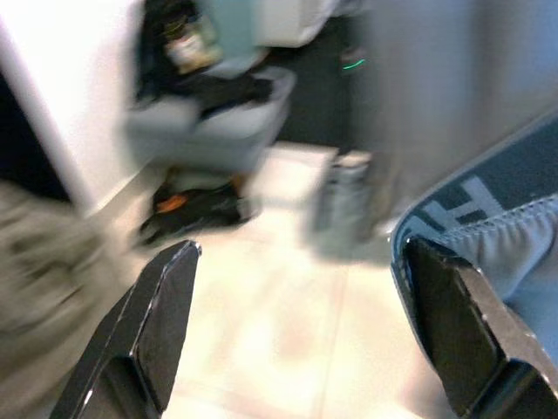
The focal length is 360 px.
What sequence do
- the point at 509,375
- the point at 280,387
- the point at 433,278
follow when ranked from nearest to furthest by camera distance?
1. the point at 509,375
2. the point at 433,278
3. the point at 280,387

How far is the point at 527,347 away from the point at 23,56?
3.686 ft

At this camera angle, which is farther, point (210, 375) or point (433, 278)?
point (210, 375)

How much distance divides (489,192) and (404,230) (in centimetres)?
2.6

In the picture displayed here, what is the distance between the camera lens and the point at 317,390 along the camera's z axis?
853 mm

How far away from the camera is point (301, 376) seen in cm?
87.2

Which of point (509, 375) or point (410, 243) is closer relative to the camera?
point (509, 375)

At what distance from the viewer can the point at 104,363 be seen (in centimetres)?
6.4

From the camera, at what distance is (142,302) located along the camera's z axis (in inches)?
2.99

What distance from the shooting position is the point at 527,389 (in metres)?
0.064

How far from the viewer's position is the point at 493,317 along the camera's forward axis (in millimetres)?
70

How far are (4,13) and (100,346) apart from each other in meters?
1.073

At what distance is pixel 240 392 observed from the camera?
84.6 centimetres

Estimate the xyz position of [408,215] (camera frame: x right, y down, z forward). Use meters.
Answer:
(0.038, 0.002, 0.106)

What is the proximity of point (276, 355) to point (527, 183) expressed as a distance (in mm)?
889

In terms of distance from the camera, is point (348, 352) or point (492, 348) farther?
point (348, 352)

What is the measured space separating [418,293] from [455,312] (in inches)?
0.70

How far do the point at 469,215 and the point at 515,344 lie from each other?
44mm

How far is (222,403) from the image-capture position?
82.9 cm

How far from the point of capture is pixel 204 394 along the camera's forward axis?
839 millimetres

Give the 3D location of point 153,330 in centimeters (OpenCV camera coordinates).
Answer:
(-2.7, 2.6, 7.5)

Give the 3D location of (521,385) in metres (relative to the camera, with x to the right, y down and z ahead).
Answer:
(0.044, 0.032, 0.064)

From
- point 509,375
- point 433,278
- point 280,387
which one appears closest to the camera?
point 509,375
